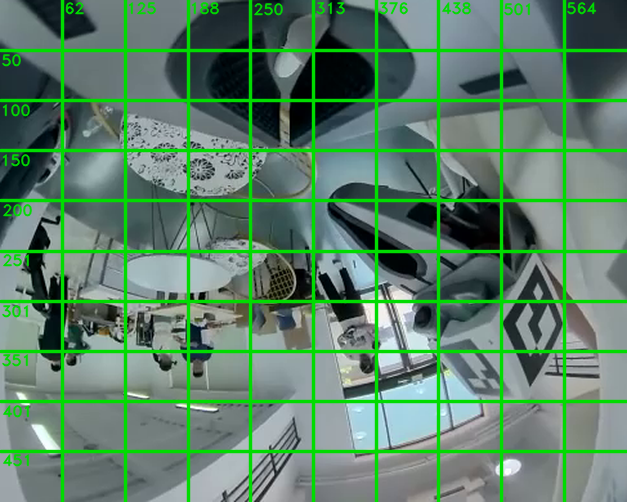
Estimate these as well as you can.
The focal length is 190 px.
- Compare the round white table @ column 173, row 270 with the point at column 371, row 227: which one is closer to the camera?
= point at column 371, row 227
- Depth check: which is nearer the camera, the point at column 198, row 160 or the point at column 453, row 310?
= point at column 453, row 310
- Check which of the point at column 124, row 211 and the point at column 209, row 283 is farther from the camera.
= point at column 124, row 211
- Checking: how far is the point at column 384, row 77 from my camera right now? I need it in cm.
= 4.6
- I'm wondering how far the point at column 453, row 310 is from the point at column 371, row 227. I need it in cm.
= 8.3
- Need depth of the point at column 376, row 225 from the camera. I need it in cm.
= 13.3
